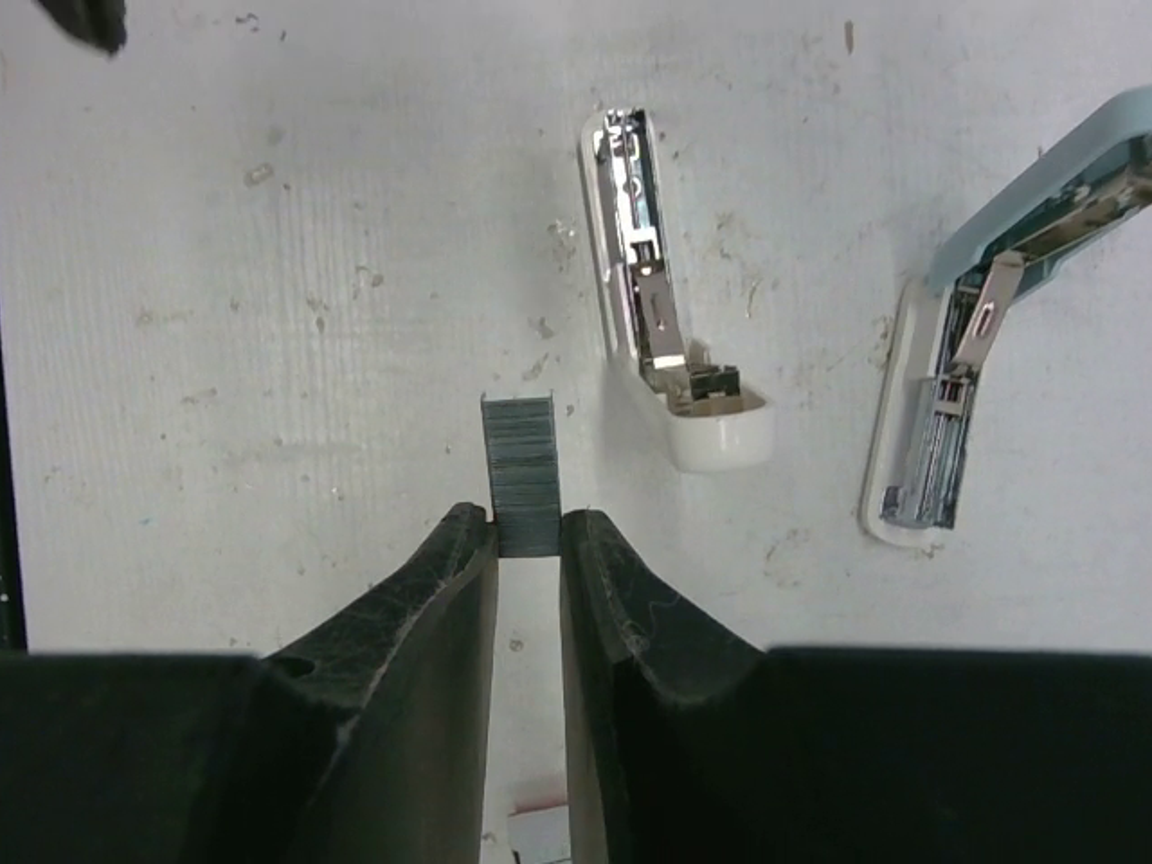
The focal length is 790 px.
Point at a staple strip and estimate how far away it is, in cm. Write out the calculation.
Location: (521, 459)
Edges: (516, 398), (529, 557)
Apparent span = √((529 − 516)² + (557 − 398)²) = 160 px
Real span ≈ 3.0 cm
Depth = focal length × real span ÷ apparent span = 790 × 3.0 ÷ 160 = 14.8 cm
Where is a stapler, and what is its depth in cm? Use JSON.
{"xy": [989, 310], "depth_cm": 26.6}
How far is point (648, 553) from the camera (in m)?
0.308
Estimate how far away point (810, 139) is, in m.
0.308
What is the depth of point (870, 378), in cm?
30.8
